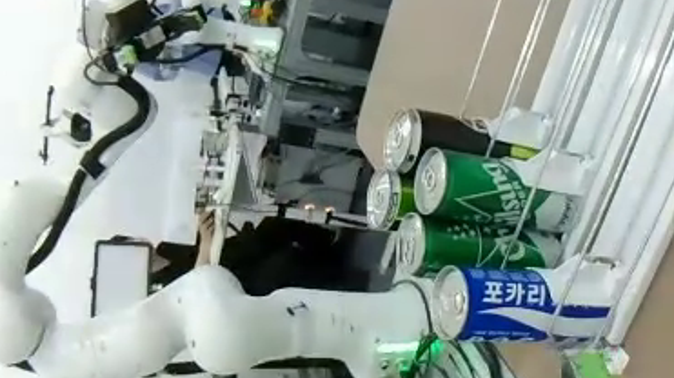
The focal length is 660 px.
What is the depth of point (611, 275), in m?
0.48
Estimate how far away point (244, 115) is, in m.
2.77
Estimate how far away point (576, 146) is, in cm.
55.7
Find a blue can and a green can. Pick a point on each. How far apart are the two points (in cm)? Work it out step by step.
Blue can: pixel (480, 304), depth ≈ 43.4 cm
Green can: pixel (467, 188), depth ≈ 48.8 cm
Gap across the image ≈ 7.8 cm
Depth gap = 48.8 - 43.4 = 5.4 cm
Total distance = sqrt(gap across the image^2 + depth gap^2) = sqrt(7.8^2 + 5.4^2) = 9.5 cm
